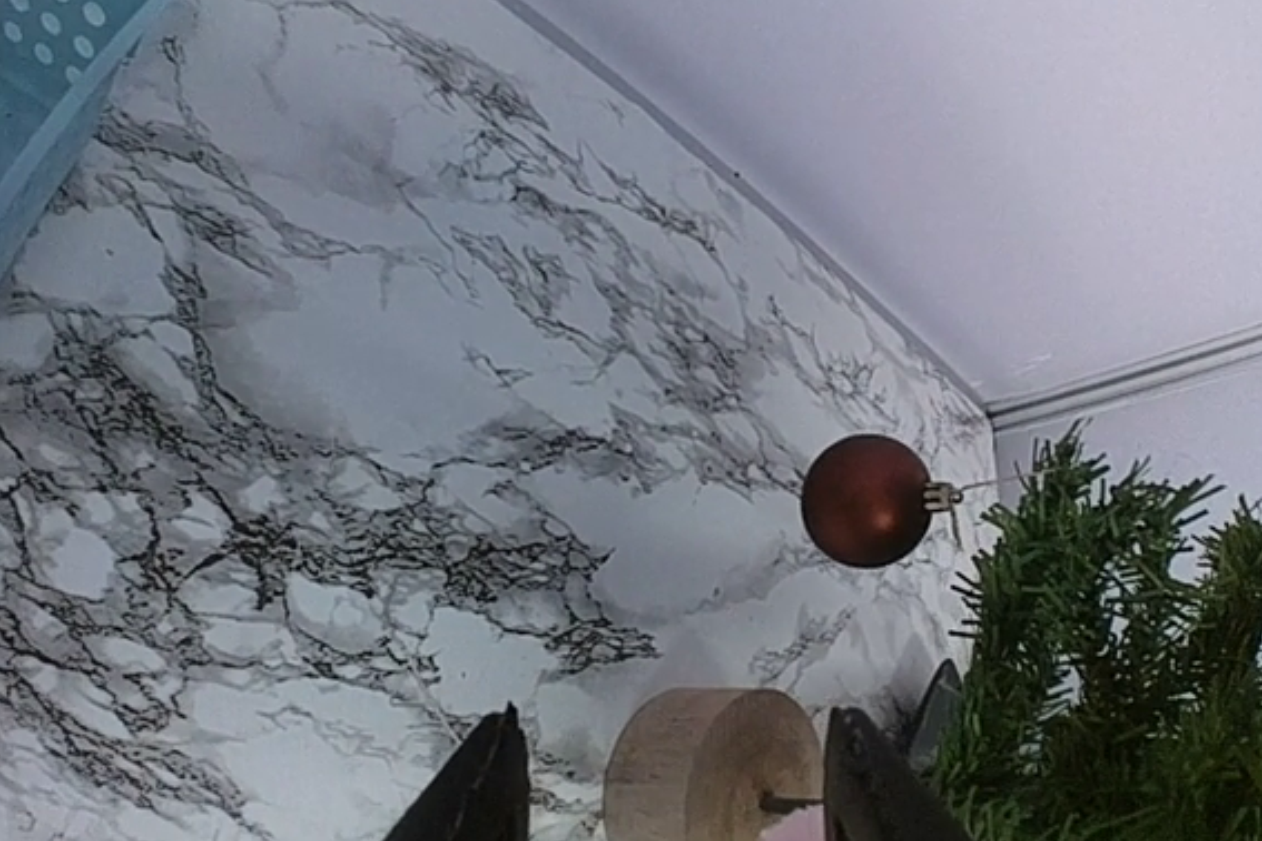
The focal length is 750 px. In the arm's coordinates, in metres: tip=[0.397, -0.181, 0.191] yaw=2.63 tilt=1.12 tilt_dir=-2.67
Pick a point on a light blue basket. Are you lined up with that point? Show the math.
Light blue basket: at (63, 32)
Spot straight below the gripper: (253, 677)
Gap right in the image ≈ -0.122 m
Gap up in the image ≈ 0.174 m
Image right, in the arm's axes = (cos(yaw), sin(yaw)) = (cos(2.63), sin(2.63)) = (-0.872, 0.490)
Image up, in the arm's axes = (-sin(yaw), cos(yaw)) = (-0.490, -0.872)
Move = gap right × image right + gap up × image up = -0.122 × (-0.872, 0.490) + 0.174 × (-0.490, -0.872) = (0.021, -0.212) m
Target = tip + move = (0.397, -0.181) + (0.021, -0.212) = (0.418, -0.393) m
Distance to move = √(0.021² + (-0.212)²) = 0.213 m
Lined up (within 0.02 m)? 0.213 ≥ 0.02, so no
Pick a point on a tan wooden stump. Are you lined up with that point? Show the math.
Tan wooden stump: at (702, 753)
Spot straight below the gripper: (253, 677)
Gap right in the image ≈ 0.165 m
Gap up in the image ≈ -0.024 m
Image right, in the arm's axes = (cos(yaw), sin(yaw)) = (cos(2.63), sin(2.63)) = (-0.872, 0.490)
Image up, in the arm's axes = (-sin(yaw), cos(yaw)) = (-0.490, -0.872)
Move = gap right × image right + gap up × image up = 0.165 × (-0.872, 0.490) + (-0.024) × (-0.490, -0.872) = (-0.132, 0.102) m
Target = tip + move = (0.397, -0.181) + (-0.132, 0.102) = (0.265, -0.079) m
Distance to move = √((-0.132)² + 0.102²) = 0.167 m
Lined up (within 0.02 m)? 0.167 ≥ 0.02, so no
